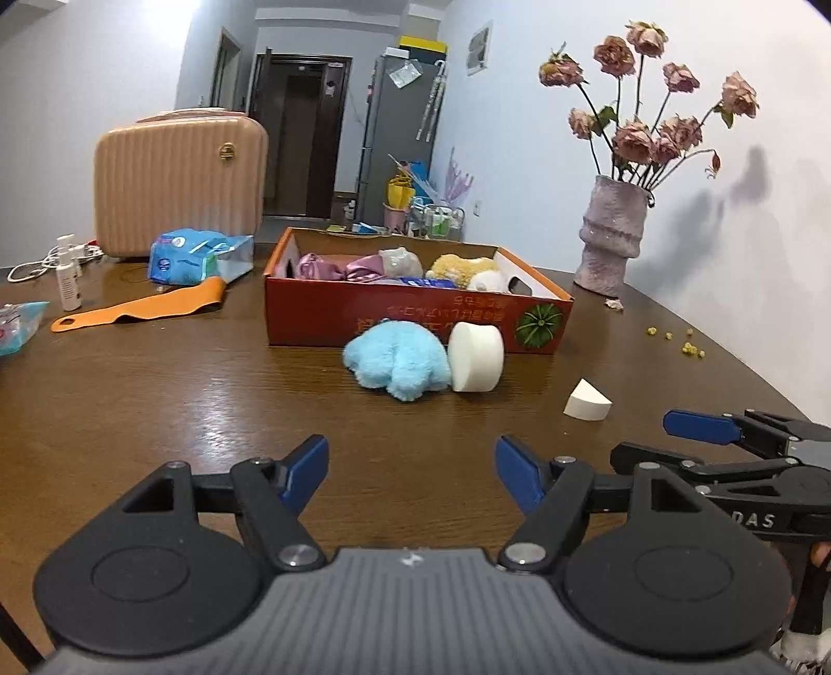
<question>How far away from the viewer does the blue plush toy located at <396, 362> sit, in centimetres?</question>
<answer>I'd say 32.5 centimetres.</answer>
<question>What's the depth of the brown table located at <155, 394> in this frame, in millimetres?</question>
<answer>Somewhere near 266 millimetres.</answer>
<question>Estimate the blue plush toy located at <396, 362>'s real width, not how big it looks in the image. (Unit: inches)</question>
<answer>roughly 3.3 inches</answer>
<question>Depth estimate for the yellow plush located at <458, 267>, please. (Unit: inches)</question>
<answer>Roughly 21.3 inches.</answer>
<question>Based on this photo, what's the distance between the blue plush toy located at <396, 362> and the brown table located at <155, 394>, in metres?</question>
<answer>I'd say 0.208 metres.</answer>
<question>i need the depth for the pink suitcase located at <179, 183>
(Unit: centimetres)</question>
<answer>I'd estimate 48.9 centimetres.</answer>
